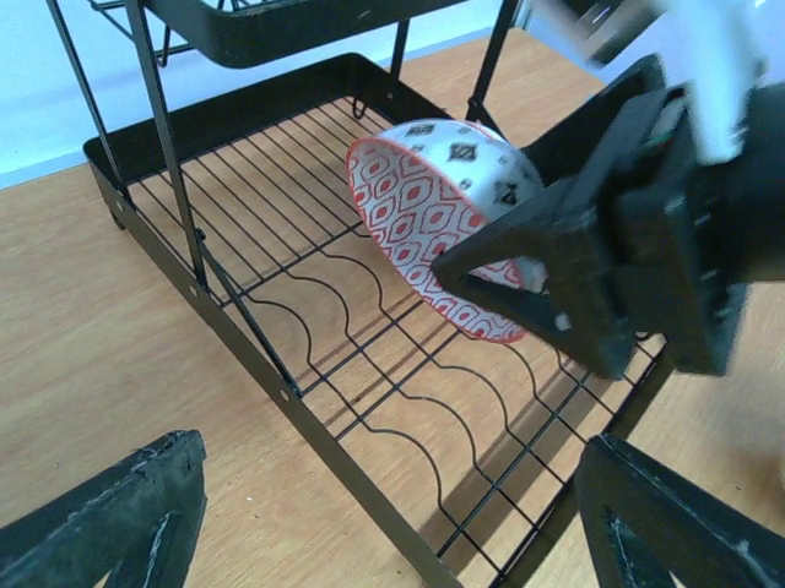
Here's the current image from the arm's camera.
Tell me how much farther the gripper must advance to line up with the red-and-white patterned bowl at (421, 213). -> 0.20 meters more.
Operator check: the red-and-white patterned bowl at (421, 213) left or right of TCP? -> Right, judging by the image.
